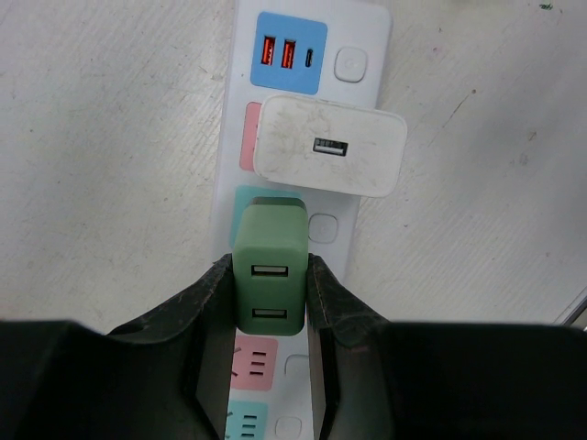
If fog creeps into the image from the bottom edge, which of the green USB plug or the white power strip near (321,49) is swallowed first?
Answer: the green USB plug
If someone said the white power strip is nearer the camera than the green USB plug, would they be right or wrong?
Answer: wrong
If the white power strip were perfectly sharp in this shot, would any blur on the green USB plug come from it being in front of the focus or behind the focus?
Answer: in front of the focus
